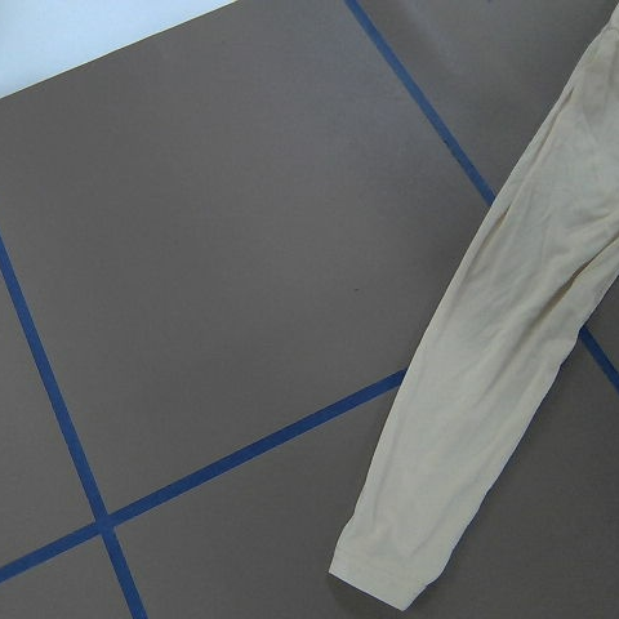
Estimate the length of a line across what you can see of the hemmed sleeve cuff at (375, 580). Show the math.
Actual span ≈ 6.0 cm
Opposite edges: (333, 562), (415, 598)
Apparent span = √((415 - 333)² + (598 - 562)²) = 90 px
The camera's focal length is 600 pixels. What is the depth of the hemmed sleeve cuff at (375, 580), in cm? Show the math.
Distance from the camera = focal length × actual span / apparent span = 600 × 6.0 / 90 = 40.0 cm
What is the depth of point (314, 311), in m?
0.497
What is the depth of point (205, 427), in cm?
47.1
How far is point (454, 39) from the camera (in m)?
0.572
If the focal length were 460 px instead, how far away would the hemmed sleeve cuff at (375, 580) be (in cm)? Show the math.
Distance from the camera = focal length × actual span / apparent span = 460 × 6.0 / 90 = 30.7 cm
